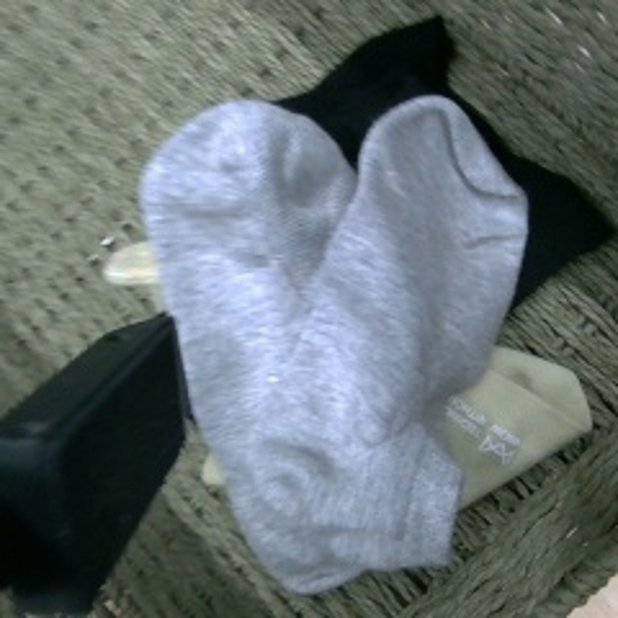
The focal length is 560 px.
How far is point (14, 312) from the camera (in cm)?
23.3
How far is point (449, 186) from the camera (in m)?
0.18
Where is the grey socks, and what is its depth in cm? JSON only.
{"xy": [341, 336], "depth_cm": 15.9}
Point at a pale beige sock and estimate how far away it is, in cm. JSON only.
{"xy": [516, 418], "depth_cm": 18.2}
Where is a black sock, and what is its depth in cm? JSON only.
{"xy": [418, 78], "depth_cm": 18.4}
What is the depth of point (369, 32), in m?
0.21
